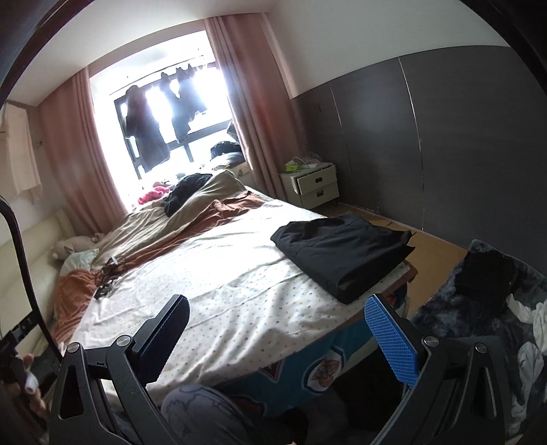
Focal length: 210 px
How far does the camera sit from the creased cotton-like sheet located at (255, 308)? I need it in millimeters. Roughly 536 millimeters.
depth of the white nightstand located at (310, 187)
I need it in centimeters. About 178.1 centimeters from the camera.
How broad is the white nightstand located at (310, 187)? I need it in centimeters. Around 34.6 centimeters across.
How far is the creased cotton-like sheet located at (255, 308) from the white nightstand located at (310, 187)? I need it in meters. approx 1.427 meters
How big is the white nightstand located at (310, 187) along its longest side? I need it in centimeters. It measures roughly 48.7 centimeters.
